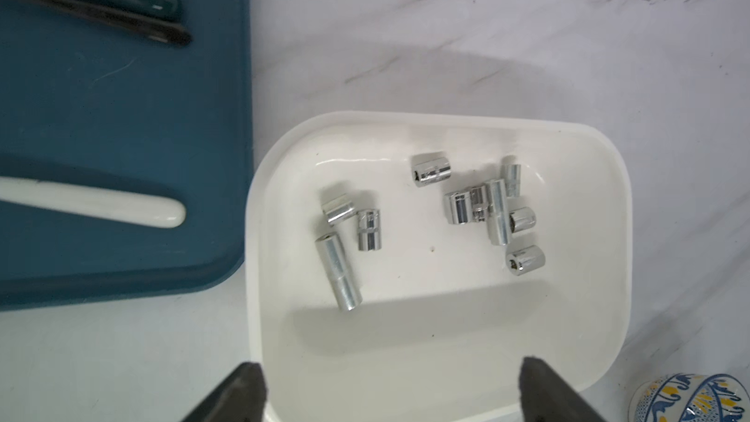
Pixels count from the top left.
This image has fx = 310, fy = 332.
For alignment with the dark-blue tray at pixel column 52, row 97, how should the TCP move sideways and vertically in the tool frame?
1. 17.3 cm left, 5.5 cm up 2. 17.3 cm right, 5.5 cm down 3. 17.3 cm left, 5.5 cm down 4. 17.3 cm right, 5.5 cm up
1

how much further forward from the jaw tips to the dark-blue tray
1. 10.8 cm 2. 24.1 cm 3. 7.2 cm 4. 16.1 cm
1

